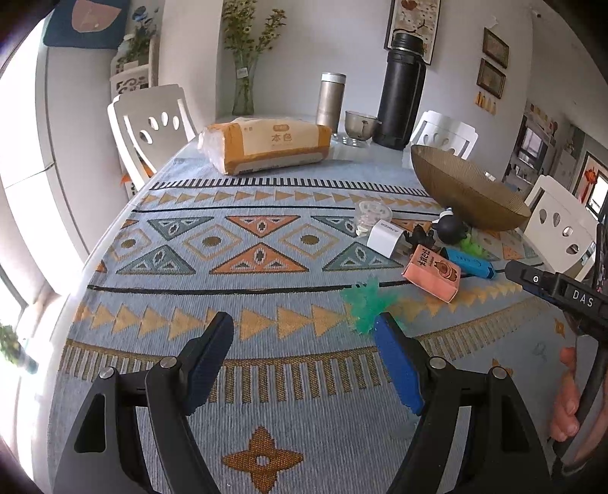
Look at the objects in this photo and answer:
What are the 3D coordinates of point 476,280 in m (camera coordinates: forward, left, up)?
(0.215, -0.203, -0.031)

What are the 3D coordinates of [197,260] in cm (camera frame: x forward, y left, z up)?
(19.5, 9.3, -0.6)

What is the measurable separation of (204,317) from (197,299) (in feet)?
0.06

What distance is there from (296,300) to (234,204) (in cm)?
15.4

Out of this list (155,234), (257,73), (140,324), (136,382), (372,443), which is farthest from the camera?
(257,73)

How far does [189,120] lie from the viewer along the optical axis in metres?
0.65

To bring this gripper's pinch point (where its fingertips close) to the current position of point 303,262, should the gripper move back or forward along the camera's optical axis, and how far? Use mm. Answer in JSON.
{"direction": "forward", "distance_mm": 79}

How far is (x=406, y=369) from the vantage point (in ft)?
0.24

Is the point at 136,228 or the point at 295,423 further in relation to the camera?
the point at 136,228

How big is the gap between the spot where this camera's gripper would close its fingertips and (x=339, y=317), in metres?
0.05

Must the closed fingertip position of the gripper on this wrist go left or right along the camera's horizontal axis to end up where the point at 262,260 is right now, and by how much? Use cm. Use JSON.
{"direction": "left", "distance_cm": 3.4}

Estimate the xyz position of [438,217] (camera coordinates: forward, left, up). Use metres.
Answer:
(0.315, -0.211, 0.057)

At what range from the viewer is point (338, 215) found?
0.28 m

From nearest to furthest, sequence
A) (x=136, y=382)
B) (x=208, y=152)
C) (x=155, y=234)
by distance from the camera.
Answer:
(x=136, y=382) → (x=155, y=234) → (x=208, y=152)

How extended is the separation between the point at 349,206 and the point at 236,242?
154 mm

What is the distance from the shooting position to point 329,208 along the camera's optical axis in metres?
0.29

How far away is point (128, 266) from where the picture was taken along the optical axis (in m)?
0.18

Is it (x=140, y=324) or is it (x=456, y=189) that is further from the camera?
(x=456, y=189)

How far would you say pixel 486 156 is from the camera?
1.08 metres

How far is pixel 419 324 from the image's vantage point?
0.17 meters

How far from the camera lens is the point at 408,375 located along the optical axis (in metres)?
0.07

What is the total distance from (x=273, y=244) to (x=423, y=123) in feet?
3.38

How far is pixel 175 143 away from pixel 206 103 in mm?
222

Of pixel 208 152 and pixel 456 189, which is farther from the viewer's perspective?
pixel 208 152

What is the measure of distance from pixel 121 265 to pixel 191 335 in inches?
4.41

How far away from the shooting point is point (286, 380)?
12.8 centimetres

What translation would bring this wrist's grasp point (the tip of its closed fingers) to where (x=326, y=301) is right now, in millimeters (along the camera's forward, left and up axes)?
(49, -20, -2)
